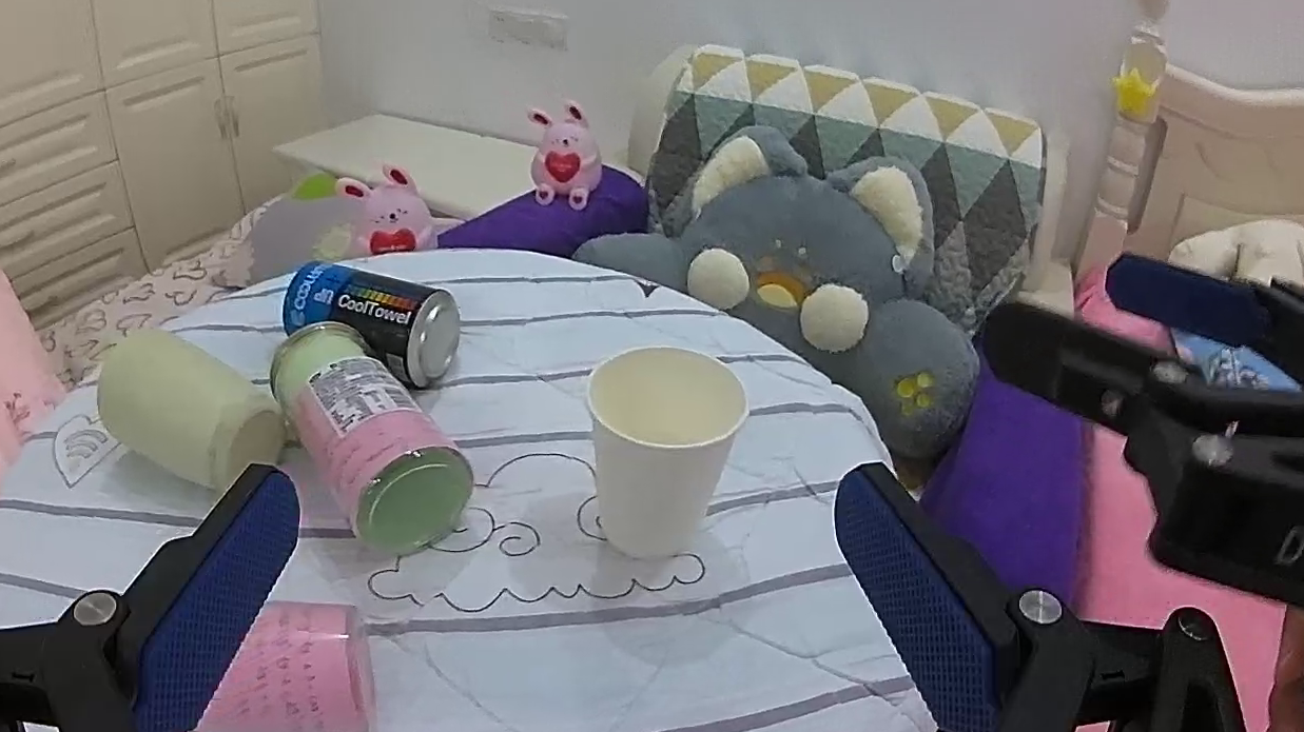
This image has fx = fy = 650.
Q1. In a horizontally flipped, selfie-style version of this photo, is the green lid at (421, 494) on the right or left?
[a] right [b] left
A1. [a]

Q2. If the white paper cup were moved slightly rightward in the frame, would it get farther from the green lid in the image?
[a] no [b] yes
A2. [b]

